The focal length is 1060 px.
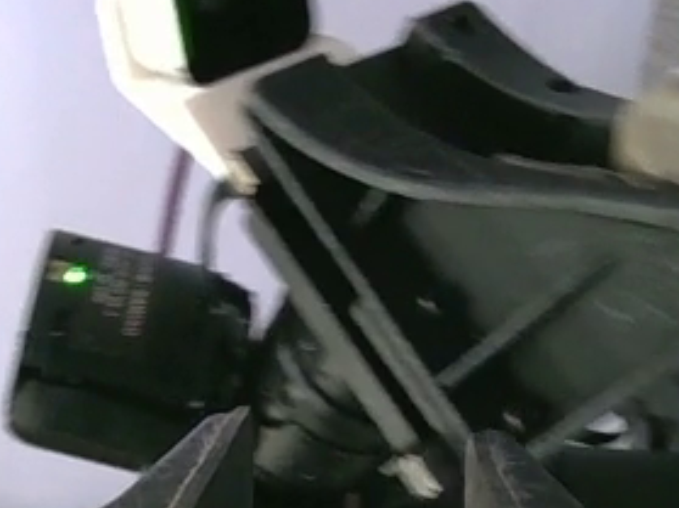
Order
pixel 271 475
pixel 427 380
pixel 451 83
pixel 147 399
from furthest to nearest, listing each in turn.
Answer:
pixel 271 475
pixel 147 399
pixel 451 83
pixel 427 380

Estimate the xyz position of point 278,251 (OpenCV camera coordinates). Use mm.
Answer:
(-14, 0, 241)

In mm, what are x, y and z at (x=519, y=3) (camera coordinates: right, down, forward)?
(105, -145, 619)

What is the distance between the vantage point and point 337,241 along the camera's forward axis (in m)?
0.222

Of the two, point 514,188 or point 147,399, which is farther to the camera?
point 147,399

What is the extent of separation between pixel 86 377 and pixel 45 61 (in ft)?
1.289

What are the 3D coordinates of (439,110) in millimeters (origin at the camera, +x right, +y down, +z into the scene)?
(24, -34, 251)

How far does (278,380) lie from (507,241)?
101 mm

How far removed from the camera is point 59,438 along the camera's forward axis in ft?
0.974

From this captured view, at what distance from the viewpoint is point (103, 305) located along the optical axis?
0.950ft

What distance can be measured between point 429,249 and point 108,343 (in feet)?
0.353

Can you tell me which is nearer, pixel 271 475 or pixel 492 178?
pixel 492 178

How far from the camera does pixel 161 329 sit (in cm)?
29.1

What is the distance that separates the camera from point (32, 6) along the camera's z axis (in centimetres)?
62.2

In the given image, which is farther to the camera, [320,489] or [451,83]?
[320,489]

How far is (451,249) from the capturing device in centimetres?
21.6

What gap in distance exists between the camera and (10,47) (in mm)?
632

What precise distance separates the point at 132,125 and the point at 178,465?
0.547 m

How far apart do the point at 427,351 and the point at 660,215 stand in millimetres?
61

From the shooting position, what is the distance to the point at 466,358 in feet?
0.697

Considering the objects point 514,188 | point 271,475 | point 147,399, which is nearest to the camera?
point 514,188

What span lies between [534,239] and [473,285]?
21 millimetres

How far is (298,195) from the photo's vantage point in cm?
22.7
